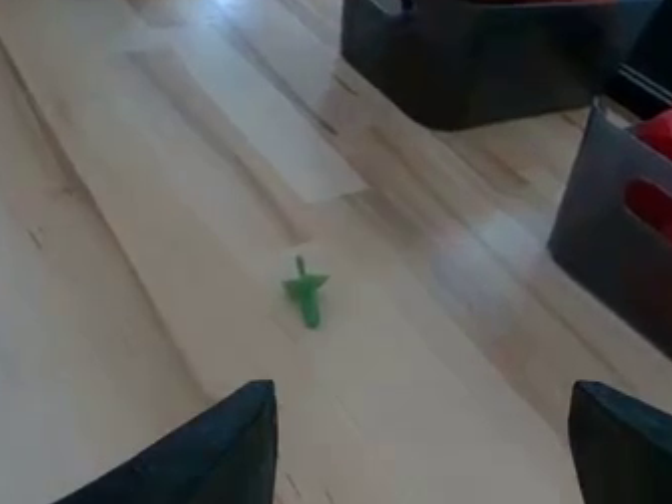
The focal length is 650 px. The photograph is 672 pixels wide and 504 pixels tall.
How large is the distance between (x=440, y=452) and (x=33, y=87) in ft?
0.970

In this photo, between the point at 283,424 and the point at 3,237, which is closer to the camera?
the point at 283,424

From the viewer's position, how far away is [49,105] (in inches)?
14.22

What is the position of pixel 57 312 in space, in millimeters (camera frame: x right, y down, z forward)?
(-107, 24, 256)

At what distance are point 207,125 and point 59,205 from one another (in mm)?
100

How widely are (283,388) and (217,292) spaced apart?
5.6 centimetres

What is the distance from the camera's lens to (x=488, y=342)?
0.916 ft

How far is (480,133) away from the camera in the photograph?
415 mm

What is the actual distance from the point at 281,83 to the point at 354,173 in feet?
0.326

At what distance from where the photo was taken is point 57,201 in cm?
30.4

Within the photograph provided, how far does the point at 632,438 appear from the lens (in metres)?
0.082

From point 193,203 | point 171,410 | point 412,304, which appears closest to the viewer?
point 171,410

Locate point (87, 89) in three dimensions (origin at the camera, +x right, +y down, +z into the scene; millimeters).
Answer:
(-139, -90, 380)

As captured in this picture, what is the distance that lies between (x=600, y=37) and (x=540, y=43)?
0.060m

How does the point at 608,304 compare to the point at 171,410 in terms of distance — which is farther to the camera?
the point at 608,304

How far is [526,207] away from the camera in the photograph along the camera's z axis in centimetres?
36.3

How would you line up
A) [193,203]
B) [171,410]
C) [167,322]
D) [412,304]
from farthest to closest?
[193,203], [412,304], [167,322], [171,410]

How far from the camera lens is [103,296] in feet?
0.872

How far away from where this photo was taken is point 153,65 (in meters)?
0.411

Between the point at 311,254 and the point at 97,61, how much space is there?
200 mm

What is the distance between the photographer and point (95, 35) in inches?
16.92

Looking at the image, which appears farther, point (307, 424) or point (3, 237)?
point (3, 237)

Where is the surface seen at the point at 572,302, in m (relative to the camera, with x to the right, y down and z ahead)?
(0.114, 0.024, 0.308)
